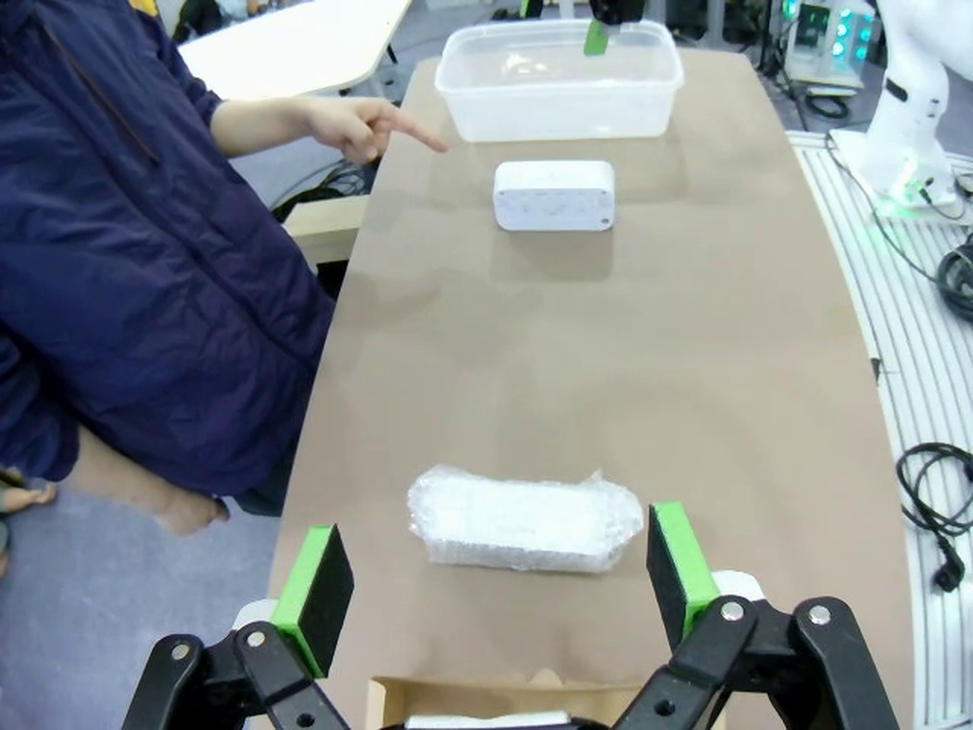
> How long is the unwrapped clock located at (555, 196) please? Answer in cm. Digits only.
13.4
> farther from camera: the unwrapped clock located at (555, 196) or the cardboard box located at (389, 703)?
unwrapped clock
